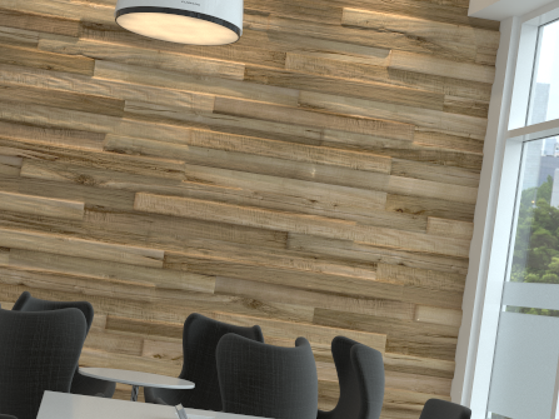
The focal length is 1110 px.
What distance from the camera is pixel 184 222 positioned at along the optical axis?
10445 millimetres

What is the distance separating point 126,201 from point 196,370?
2.16 m

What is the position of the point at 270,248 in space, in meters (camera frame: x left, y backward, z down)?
(0.09, -10.53, 0.37)

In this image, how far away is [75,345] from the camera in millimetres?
6072

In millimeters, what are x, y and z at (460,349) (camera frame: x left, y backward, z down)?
(-1723, -10637, 1339)

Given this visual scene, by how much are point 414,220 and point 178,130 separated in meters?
2.42

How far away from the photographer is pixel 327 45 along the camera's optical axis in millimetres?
10738

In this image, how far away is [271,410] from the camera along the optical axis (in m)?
6.14

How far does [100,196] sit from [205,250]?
3.63ft

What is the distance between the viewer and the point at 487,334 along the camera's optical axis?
1047cm

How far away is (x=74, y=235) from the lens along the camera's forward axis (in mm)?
10297

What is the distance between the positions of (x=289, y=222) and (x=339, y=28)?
191 centimetres

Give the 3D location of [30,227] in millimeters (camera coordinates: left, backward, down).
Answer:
(2322, -10239, 162)

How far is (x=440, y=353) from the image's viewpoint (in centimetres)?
1071

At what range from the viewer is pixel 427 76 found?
1085cm

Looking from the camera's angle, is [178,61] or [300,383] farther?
[178,61]

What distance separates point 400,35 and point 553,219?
2348mm

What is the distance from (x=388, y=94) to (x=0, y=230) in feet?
12.7

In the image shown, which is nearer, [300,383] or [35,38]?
[300,383]

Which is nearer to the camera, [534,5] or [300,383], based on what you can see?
[300,383]

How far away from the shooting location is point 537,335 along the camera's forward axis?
384 inches
